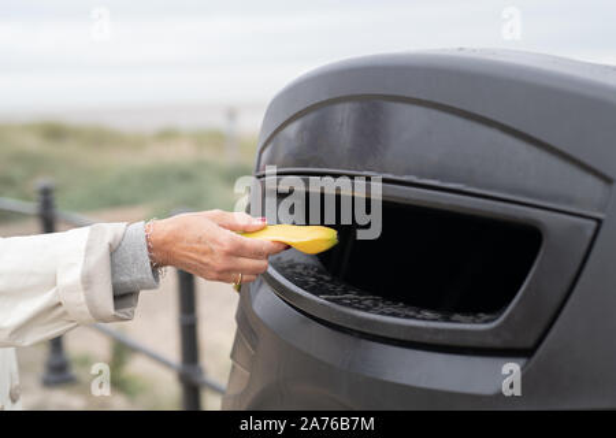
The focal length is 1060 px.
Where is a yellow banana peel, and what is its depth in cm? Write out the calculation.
Location: (299, 237)
Endpoints: (241, 233), (337, 240)
Span in pixels = √((337 − 241)² + (240 − 233)²) = 96 px
Actual span ≈ 10.7 cm
Depth = focal length × actual span ÷ span in pixels = 1060 × 10.7 ÷ 96 = 118.1 cm
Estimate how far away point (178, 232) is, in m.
1.24
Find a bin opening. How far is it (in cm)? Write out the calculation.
Location: (422, 264)
Endpoints: (277, 270), (534, 259)
Span in pixels = √((534 − 277)² + (270 − 259)²) = 257 px
Actual span ≈ 30.0 cm
Depth = focal length × actual span ÷ span in pixels = 1060 × 30.0 ÷ 257 = 123.7 cm
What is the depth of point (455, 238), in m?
1.23
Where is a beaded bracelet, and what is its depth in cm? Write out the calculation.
Location: (151, 249)
Endpoints: (147, 222), (159, 277)
Span in pixels = √((159 − 147)² + (277 − 222)²) = 56 px
Actual span ≈ 6.7 cm
Depth = focal length × actual span ÷ span in pixels = 1060 × 6.7 ÷ 56 = 126.8 cm
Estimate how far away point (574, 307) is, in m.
1.00
